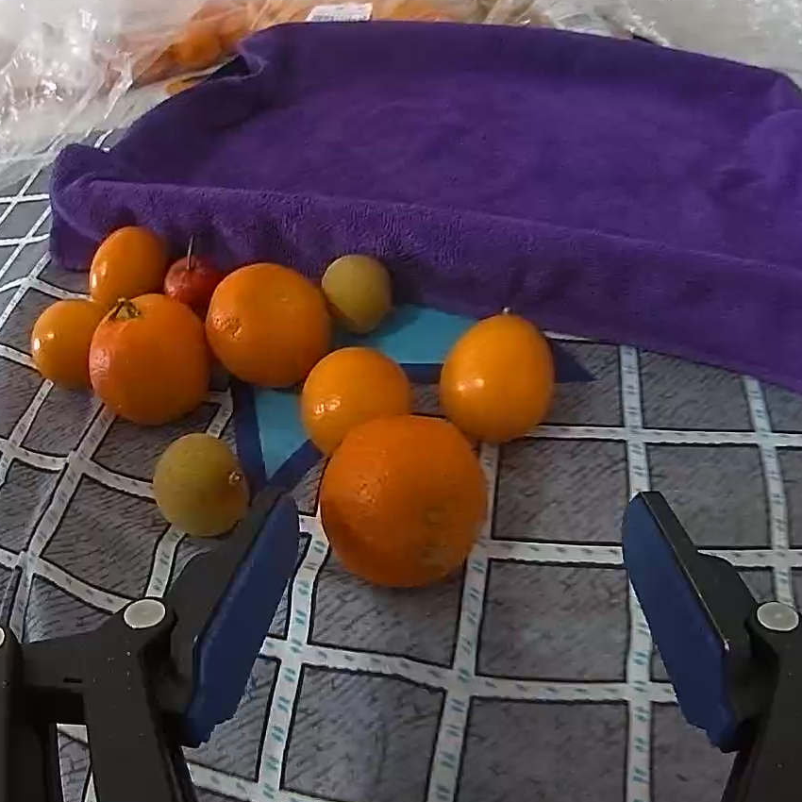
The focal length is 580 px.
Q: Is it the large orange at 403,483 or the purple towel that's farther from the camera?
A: The purple towel
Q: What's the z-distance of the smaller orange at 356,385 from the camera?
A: About 0.151 m
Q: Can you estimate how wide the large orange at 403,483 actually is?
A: About 0.038 m
